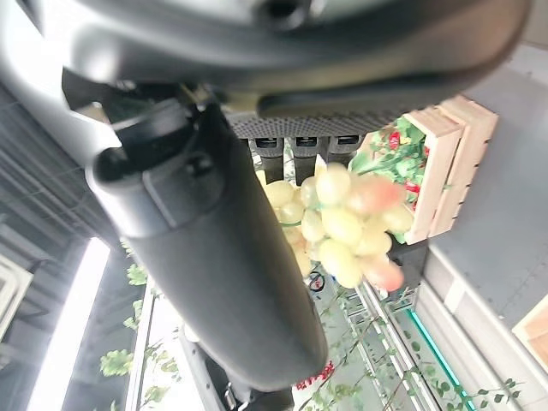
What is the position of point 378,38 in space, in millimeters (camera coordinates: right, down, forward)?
(18, -29, 43)

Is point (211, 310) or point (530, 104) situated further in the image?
point (530, 104)

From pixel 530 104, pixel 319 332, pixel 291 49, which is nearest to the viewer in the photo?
pixel 291 49

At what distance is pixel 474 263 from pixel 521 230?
0.765ft

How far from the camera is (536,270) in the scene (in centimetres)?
55.9

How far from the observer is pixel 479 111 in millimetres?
514

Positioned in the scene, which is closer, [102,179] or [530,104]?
[102,179]

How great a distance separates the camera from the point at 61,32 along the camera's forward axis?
0.04 metres

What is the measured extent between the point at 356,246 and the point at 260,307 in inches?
3.80

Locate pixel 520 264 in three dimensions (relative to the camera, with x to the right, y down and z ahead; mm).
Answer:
(582, 122, 598)

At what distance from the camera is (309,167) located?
13.8 centimetres

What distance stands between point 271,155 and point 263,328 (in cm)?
8.9

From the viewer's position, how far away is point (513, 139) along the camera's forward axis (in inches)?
19.66

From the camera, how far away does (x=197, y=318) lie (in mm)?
61

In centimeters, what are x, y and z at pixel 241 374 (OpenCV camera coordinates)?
(-0.9, 4.5, 7.1)

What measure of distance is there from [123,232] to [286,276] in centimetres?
3.9

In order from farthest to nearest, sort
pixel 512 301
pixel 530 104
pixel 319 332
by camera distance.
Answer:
pixel 512 301, pixel 530 104, pixel 319 332

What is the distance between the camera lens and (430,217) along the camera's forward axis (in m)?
0.69

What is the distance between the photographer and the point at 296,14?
0.04 meters

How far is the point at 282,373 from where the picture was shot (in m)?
0.07

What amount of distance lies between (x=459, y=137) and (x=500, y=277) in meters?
0.43

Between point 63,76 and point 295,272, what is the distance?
0.220ft
